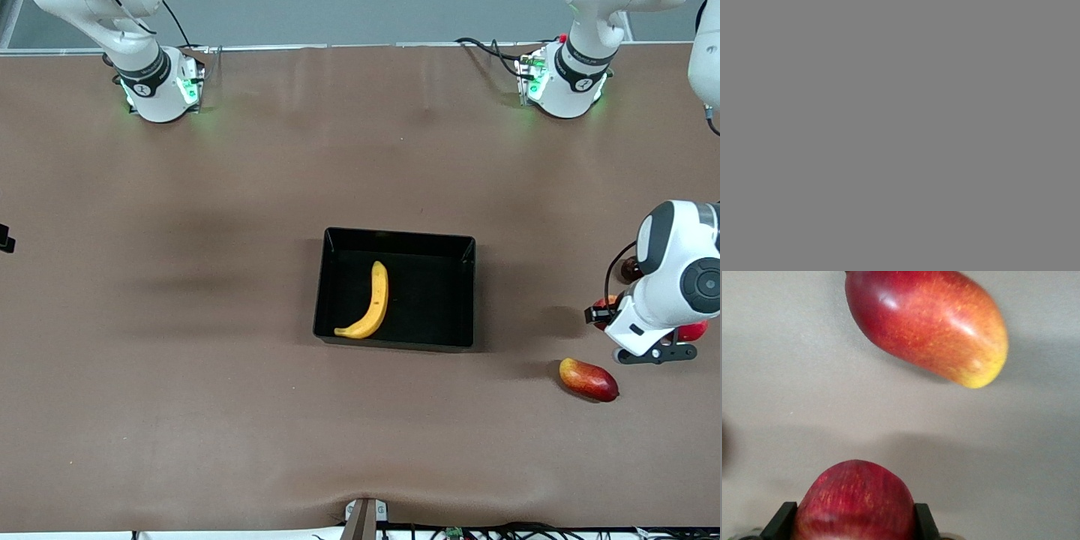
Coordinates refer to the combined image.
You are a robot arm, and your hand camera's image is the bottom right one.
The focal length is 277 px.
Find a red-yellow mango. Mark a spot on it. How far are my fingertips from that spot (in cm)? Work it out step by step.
Where the fingertips would meet: at (855, 524), depth ~ 16.4 cm
Red-yellow mango: at (927, 313), depth ~ 15.9 cm
Ahead = object depth - fingertip depth = 15.9 - 16.4 = -0.5 cm
Right of the fingertips ~ 4.2 cm
Down from the fingertips ~ -12.4 cm
Total distance = sqrt(ahead**2 + right**2 + down**2) = sqrt((-0.5)**2 + 4.2**2 + (-12.4)**2) = 13.1 cm
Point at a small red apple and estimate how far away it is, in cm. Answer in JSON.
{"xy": [853, 516], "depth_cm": 12.7}
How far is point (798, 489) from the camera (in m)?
0.271
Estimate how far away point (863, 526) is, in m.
0.126
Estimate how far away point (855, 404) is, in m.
0.239
